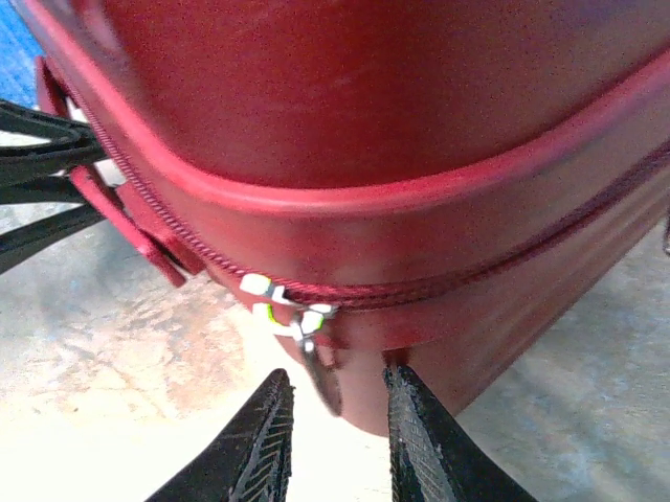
Work out how far the zipper slider at pixel [298, 319] is from the camera's viewpoint. (Unit: cm) A rough figure will do.
around 8 cm

Could you estimate how far the point at [514, 469] is from the camera? (Unit: cm) A rough figure will do.
around 15 cm

Could you estimate how far the point at [440, 300] is from the camera? (Unit: cm) A rough figure will do.
around 8 cm

Is the distance from the camera to the point at [80, 271] greater than the distance to the point at [211, 377]? Yes or no?
yes

